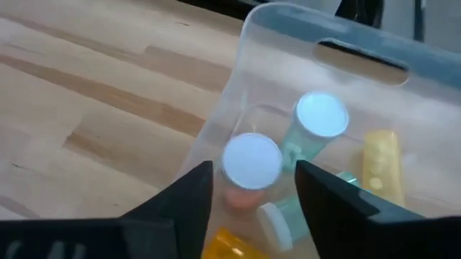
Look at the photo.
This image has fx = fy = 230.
Question: How far should the hand move laterally to line up with the medicine bottles at pixel <322, 114> in cm? A rough figure will do.
Answer: right: 3 centimeters

Question: I want to point straight at the medicine bottles at pixel <322, 114>. In my camera view, up or down?
Answer: up

